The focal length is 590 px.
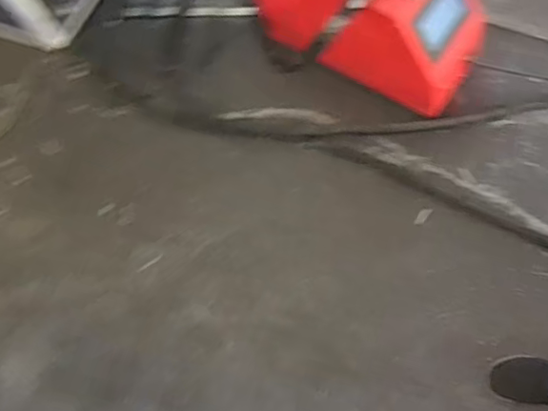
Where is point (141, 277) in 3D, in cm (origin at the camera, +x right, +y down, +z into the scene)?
(-30.7, 17.8, 153.5)

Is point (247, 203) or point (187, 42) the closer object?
point (247, 203)

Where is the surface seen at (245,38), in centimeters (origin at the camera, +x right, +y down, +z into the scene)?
(-6.9, -48.3, 175.1)

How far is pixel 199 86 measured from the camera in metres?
1.669

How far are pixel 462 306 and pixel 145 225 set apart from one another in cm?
82.8

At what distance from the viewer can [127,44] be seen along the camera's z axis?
183.0 centimetres

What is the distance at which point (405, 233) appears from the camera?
142.7cm

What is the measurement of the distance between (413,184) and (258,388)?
0.617 meters

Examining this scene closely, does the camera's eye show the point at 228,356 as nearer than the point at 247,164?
Yes

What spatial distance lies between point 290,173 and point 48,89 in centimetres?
74.0

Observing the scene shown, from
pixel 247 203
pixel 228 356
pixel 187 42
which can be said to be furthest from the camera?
pixel 187 42

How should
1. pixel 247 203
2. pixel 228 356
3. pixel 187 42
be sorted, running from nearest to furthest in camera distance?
pixel 228 356
pixel 247 203
pixel 187 42

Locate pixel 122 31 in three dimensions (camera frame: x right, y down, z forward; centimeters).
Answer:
(-41.9, -50.5, 183.8)

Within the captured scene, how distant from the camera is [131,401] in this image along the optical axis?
4.705ft

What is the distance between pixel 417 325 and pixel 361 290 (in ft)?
0.526

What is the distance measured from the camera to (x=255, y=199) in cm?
155.5

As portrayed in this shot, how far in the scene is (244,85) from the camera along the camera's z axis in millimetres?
1654

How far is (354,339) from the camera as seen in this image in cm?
135.7

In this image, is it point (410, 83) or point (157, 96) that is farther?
point (157, 96)

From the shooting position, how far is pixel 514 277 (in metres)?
1.332

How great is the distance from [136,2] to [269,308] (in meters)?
1.019

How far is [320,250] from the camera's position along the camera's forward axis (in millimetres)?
1472

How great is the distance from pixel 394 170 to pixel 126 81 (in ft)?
2.707
